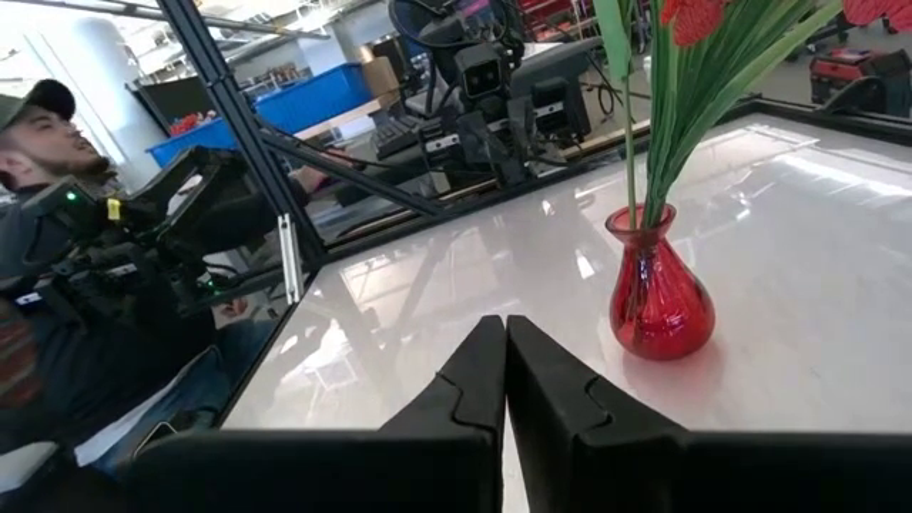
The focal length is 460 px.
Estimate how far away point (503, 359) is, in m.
0.08
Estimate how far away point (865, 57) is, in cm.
210.5
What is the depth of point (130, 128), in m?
3.44
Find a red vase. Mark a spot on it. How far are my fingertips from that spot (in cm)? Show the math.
Where the fingertips would meet: pixel (508, 337), depth ≈ 10.9 cm
Red vase: pixel (659, 301), depth ≈ 30.1 cm
Ahead = object depth − fingertip depth = 30.1 − 10.9 = 19.2 cm
Right of the fingertips ≈ 11.7 cm
Down from the fingertips ≈ 0.9 cm
Straight-line distance = √(ahead² + right² + down²) = √(19.2² + 11.7² + 0.9²) = 22.5 cm
